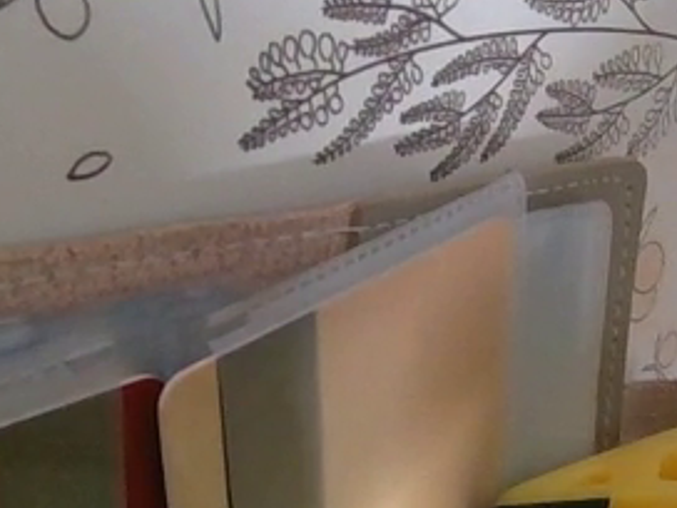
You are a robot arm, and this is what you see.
Prompt: Ranking pixel column 255, row 113 and pixel column 551, row 352 by distance from the camera, which comes out farther?
Response: Pixel column 551, row 352

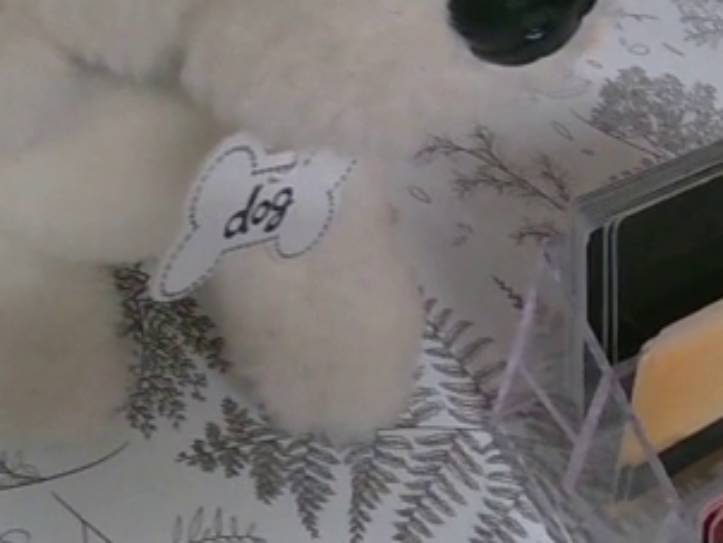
Prompt: Ranking pixel column 75, row 441 and pixel column 178, row 63 by distance from the camera, which comes out farther?
Response: Pixel column 75, row 441

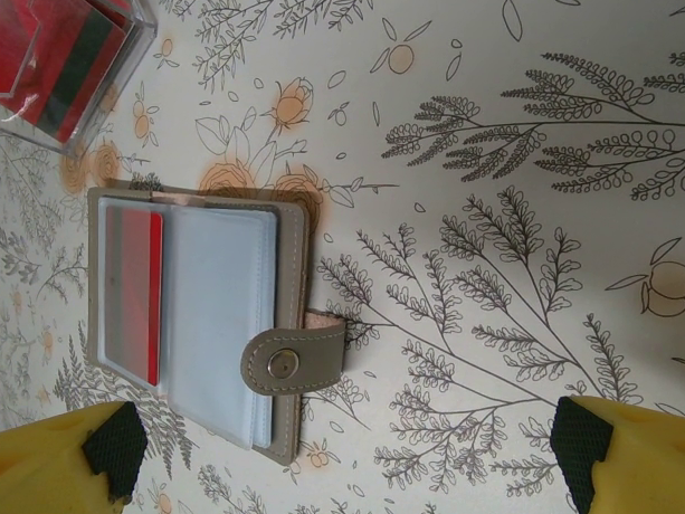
Prompt: Ranking pixel column 224, row 274 and pixel column 455, row 502 by distance from the camera, which comes out farther?
Response: Pixel column 224, row 274

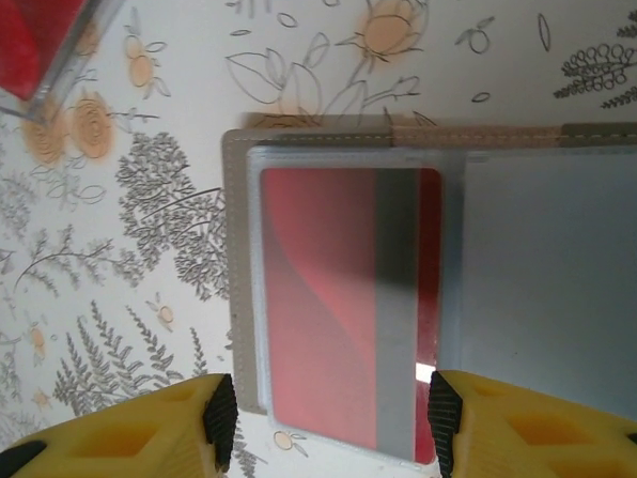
Prompt: Ranking pixel column 597, row 255 and pixel column 22, row 375 by distance from the camera, which comes out farther?
Response: Pixel column 22, row 375

